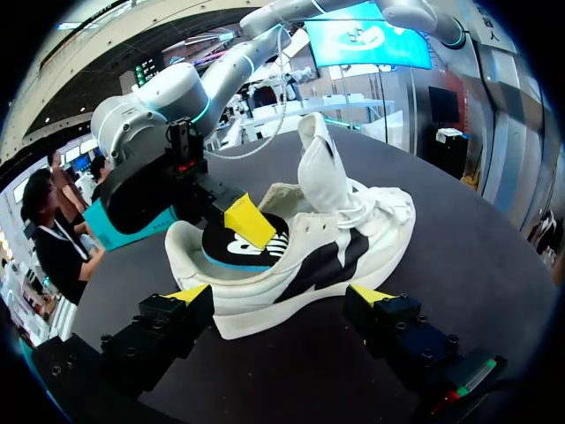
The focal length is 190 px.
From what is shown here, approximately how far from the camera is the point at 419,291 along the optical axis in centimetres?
15.2

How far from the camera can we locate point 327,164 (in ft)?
0.415

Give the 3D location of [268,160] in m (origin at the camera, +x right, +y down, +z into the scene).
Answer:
(-0.039, -0.181, 0.587)

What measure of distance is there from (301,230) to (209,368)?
17.0 centimetres

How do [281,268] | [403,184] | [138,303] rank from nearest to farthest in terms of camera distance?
[281,268], [138,303], [403,184]

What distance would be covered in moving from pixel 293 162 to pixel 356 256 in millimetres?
423

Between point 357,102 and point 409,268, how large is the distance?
2.203m

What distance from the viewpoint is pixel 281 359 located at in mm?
138

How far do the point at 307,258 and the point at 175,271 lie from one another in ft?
0.351

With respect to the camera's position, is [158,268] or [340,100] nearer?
[158,268]

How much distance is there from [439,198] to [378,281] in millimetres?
240

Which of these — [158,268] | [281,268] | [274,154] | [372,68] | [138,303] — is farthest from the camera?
[372,68]

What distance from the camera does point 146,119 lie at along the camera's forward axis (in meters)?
0.156

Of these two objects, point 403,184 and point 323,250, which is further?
point 403,184

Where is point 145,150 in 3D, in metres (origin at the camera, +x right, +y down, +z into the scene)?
(-0.126, -0.061, 0.133)

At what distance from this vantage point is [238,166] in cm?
61.3

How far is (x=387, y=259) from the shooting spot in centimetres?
15.9

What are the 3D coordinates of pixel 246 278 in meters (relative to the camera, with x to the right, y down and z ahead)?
(-0.025, 0.045, 0.129)

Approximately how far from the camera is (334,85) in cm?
390.3

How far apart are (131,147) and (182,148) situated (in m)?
0.074

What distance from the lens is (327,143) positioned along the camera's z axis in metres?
0.122

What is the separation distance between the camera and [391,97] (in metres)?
1.903

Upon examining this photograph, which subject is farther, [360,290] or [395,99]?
[395,99]
